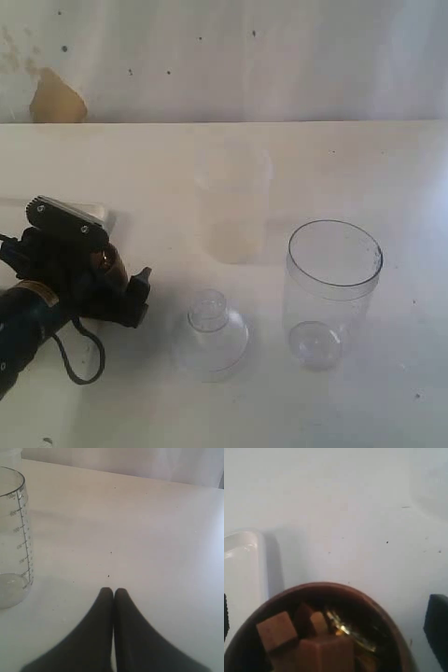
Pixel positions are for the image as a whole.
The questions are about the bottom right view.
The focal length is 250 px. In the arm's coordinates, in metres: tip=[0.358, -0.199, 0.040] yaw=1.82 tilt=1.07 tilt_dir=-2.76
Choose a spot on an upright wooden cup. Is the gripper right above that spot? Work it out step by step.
Upright wooden cup: pixel (323, 594)
Where the gripper would land: (326, 606)
Offset right in the image ~ 0.002 m
Offset up in the image ~ -0.003 m
Image right, in the arm's axes = (cos(yaw), sin(yaw)) = (cos(1.82), sin(1.82)) = (-0.247, 0.969)
Image up, in the arm's axes = (-sin(yaw), cos(yaw)) = (-0.969, -0.247)
Move = offset right * image right + offset up * image up = 0.002 * (-0.247, 0.969) + (-0.003) * (-0.969, -0.247) = (0.002, 0.003) m
New position = tip + move = (0.358, -0.199) + (0.002, 0.003) = (0.360, -0.196) m
Length of the move = sqrt(0.002**2 + 0.003**2) = 0.004 m
Lined up (within 0.02 m)? 0.004 < 0.02, so yes
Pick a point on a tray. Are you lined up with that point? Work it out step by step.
Tray: pixel (256, 539)
Where the gripper would land: (326, 606)
Offset right in the image ~ -0.083 m
Offset up in the image ~ 0.106 m
Image right, in the arm's axes = (cos(yaw), sin(yaw)) = (cos(1.82), sin(1.82)) = (-0.247, 0.969)
Image up, in the arm's axes = (-sin(yaw), cos(yaw)) = (-0.969, -0.247)
Move = offset right * image right + offset up * image up = -0.083 * (-0.247, 0.969) + 0.106 * (-0.969, -0.247) = (-0.082, -0.107) m
New position = tip + move = (0.358, -0.199) + (-0.082, -0.107) = (0.276, -0.306) m
Length of the move = sqrt((-0.082)**2 + (-0.107)**2) = 0.135 m
Lined up (within 0.02 m)? 0.135 >= 0.02, so no
